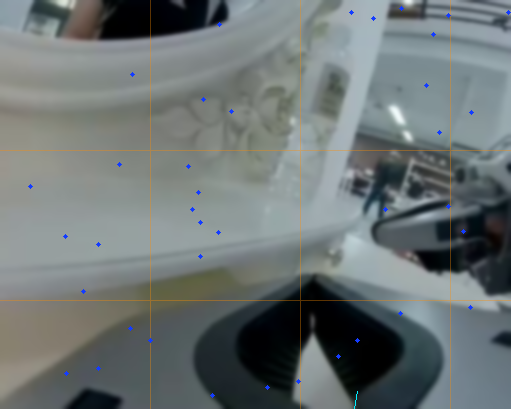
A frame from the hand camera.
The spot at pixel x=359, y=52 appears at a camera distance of 37.9 cm.
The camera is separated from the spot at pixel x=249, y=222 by 16.2 cm.
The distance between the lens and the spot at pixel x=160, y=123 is 18.0 cm.
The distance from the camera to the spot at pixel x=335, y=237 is 19.2 cm.
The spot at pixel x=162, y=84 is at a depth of 15.3 cm.
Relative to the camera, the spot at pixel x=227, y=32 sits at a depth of 16.0 cm.
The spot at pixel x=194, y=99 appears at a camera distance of 18.9 cm.
